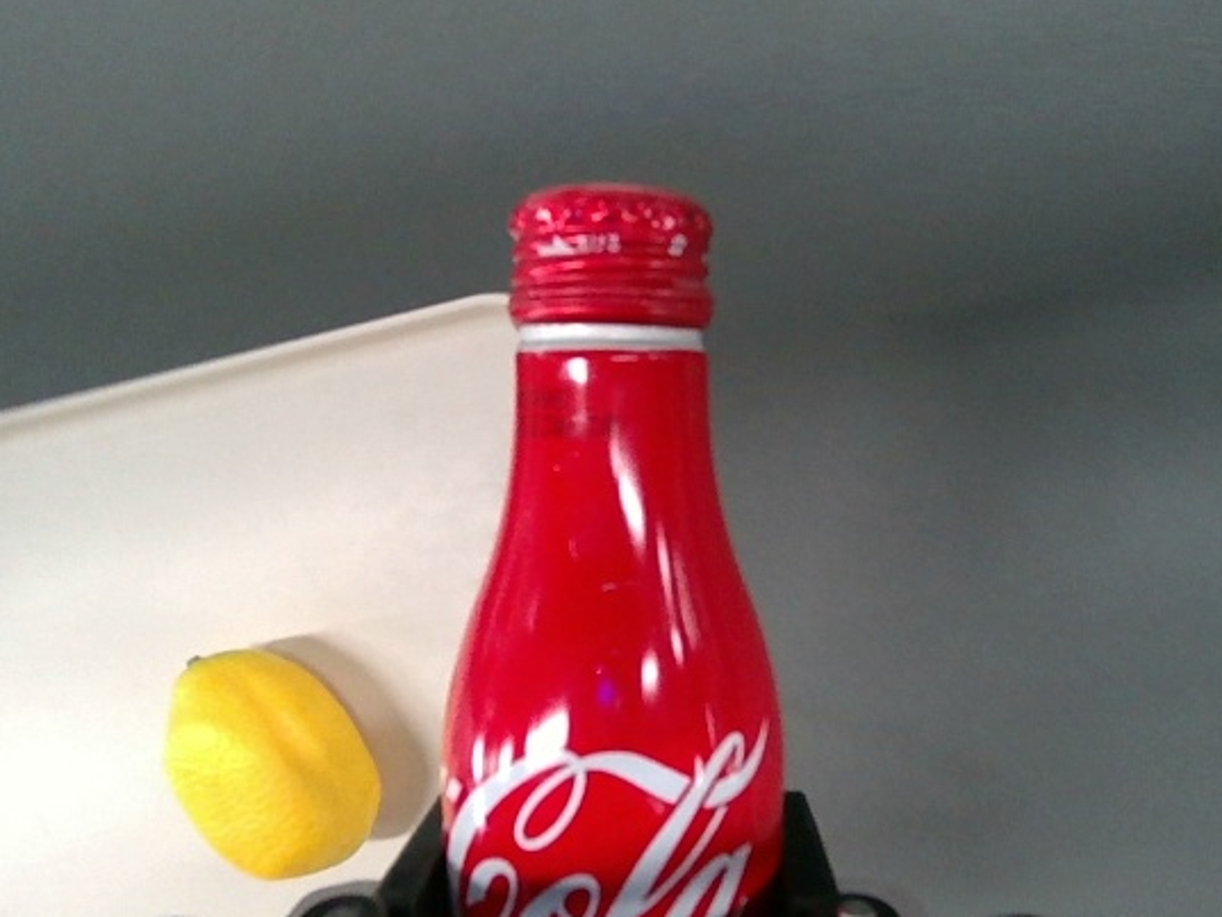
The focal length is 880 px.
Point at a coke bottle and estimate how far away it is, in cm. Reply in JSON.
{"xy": [613, 731], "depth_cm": 11.8}
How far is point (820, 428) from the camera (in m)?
0.289
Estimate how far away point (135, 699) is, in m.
0.316
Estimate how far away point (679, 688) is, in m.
0.120
